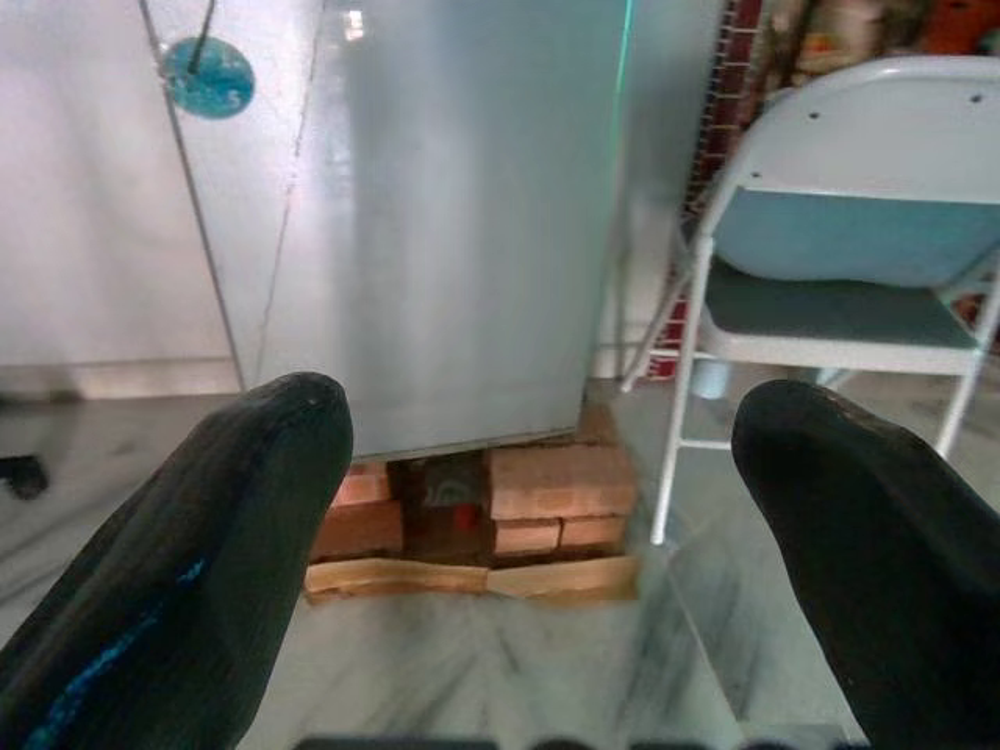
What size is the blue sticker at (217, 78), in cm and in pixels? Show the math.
Actual span ≈ 7.8 cm
Endpoints: (166, 78), (253, 78)
Span in the image = 253 - 166 = 87 px
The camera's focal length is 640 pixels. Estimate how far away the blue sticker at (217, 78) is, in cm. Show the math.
Distance = focal length × actual span / span in the image = 640 × 7.8 / 87 = 57.4 cm
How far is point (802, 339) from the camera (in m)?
0.86
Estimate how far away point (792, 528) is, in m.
0.09
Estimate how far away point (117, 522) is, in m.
0.06
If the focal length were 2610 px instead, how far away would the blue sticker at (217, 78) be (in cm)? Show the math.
Distance = focal length × actual span / span in the image = 2610 × 7.8 / 87 = 234.0 cm
